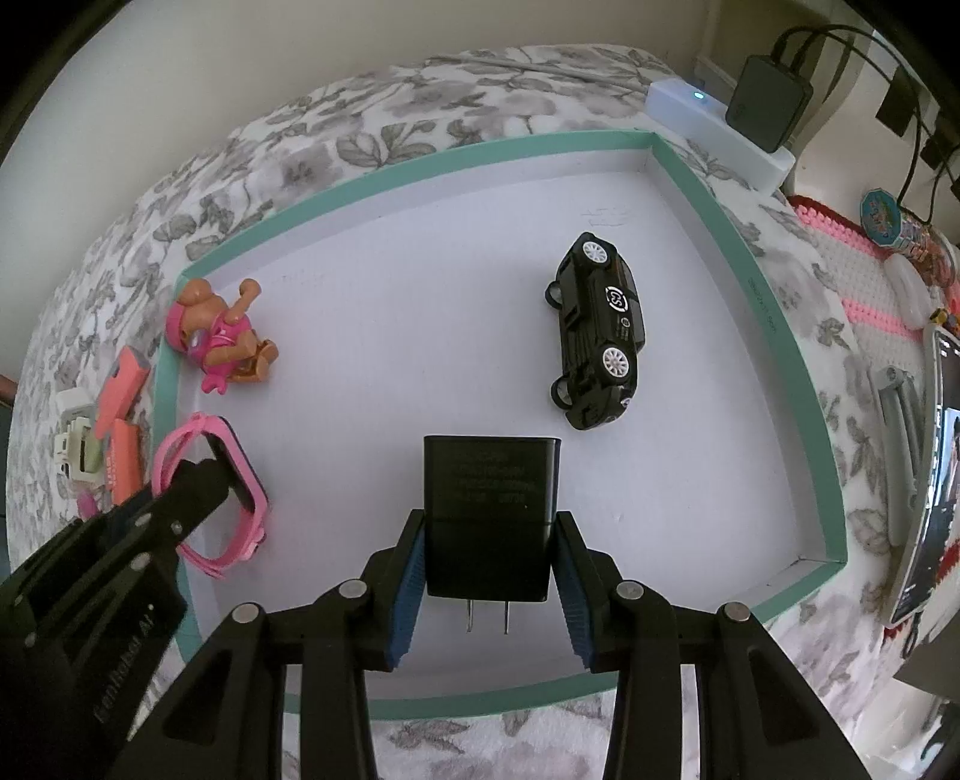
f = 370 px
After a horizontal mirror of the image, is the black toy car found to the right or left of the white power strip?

right

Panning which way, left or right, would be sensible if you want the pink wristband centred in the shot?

left

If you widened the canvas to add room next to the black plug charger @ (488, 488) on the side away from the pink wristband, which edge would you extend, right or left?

right

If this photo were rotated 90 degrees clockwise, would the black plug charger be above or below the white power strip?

above

